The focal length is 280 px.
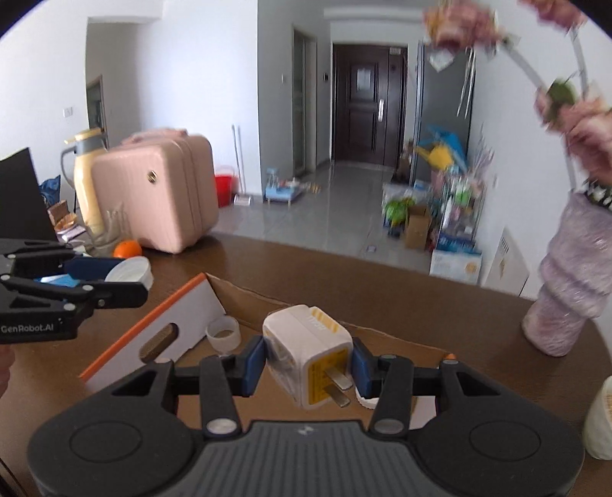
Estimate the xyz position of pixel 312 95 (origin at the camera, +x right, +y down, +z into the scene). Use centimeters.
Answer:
(7.4, -249.8, 334.7)

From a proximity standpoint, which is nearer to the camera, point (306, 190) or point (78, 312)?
point (78, 312)

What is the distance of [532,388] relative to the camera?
0.893 feet

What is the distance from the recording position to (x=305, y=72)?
3105 millimetres

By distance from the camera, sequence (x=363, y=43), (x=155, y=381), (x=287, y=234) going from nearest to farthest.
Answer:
(x=155, y=381) < (x=287, y=234) < (x=363, y=43)

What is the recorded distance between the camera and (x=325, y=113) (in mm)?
3861

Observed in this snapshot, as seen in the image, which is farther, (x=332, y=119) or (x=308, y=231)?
(x=332, y=119)

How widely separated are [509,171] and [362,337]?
138.8 centimetres

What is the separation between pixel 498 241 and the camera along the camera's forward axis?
3.866 feet

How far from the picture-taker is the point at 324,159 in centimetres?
433.4

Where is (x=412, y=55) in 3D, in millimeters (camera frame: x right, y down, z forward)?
(1551, -3254, 3023)

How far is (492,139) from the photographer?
1.411 metres

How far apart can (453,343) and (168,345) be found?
1.246ft

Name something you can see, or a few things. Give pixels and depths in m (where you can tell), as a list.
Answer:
- brown table (344, 279): 0.483 m
- white bowl (601, 421)
- box (168, 329): 0.323 m
- pink suitcase (161, 191): 0.457 m
- lid (130, 270): 0.184 m
- yellow flask (86, 180): 0.553 m

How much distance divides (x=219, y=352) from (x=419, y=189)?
8.324 feet

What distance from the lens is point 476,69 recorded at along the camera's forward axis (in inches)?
65.71

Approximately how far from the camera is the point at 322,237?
2.254m

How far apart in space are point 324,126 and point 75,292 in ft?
14.796
